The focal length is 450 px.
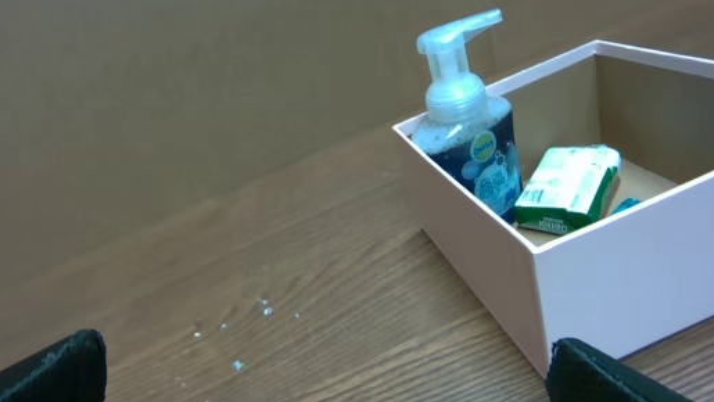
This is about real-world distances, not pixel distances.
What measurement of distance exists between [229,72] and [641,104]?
1.406ft

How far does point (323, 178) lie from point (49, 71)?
33.4 centimetres

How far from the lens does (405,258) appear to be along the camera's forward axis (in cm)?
38.2

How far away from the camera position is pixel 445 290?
0.338 m

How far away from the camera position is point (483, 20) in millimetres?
296

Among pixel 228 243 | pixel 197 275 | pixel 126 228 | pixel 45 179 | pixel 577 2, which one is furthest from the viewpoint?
pixel 577 2

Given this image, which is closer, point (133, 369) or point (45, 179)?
point (133, 369)

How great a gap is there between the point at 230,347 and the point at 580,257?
266mm

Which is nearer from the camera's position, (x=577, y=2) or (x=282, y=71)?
(x=282, y=71)

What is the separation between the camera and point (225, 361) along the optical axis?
0.346 meters

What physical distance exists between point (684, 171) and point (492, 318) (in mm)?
188

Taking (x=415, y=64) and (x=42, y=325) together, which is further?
(x=415, y=64)

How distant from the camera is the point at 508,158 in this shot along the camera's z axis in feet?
1.135

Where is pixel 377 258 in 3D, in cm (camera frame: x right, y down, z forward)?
(1.7, 5.0, 39.4)

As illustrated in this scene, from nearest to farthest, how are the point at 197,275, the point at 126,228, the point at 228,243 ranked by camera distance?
the point at 197,275, the point at 228,243, the point at 126,228

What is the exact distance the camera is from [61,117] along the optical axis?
1.665ft

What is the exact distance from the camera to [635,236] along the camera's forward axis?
0.698ft

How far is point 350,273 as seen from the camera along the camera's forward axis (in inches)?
15.23

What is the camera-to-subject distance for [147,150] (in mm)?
556

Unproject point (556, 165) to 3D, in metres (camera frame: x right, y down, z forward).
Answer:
(0.162, -0.029, 0.374)

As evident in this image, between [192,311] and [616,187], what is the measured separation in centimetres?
37.9

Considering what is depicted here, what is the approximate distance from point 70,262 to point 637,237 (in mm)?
636

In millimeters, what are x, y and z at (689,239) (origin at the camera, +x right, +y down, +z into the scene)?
(160, 18, 224)
